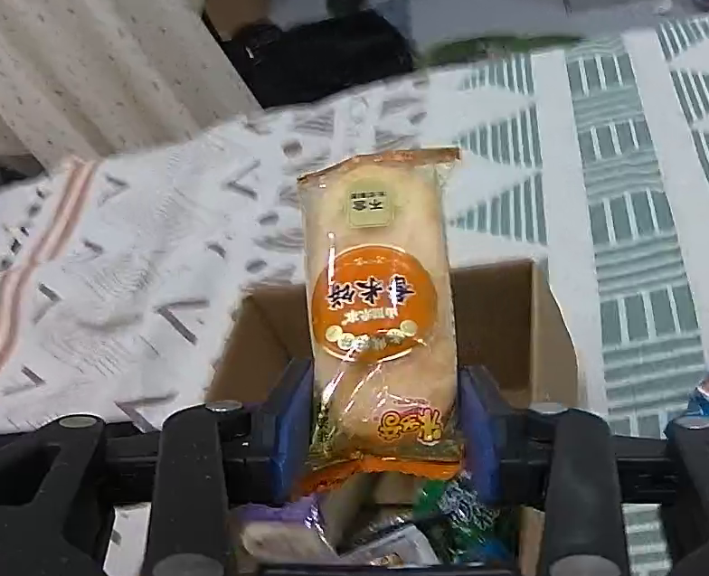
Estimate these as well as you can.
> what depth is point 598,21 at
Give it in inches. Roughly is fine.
Approx. 55 inches
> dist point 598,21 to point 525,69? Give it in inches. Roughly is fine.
Approx. 40 inches
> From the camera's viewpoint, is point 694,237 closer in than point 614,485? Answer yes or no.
No
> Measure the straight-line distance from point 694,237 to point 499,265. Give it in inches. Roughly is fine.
Approx. 7 inches
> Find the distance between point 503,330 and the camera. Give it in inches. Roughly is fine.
Approx. 13 inches
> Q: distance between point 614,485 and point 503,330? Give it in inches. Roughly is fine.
Approx. 10 inches
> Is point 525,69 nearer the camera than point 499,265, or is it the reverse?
Point 499,265
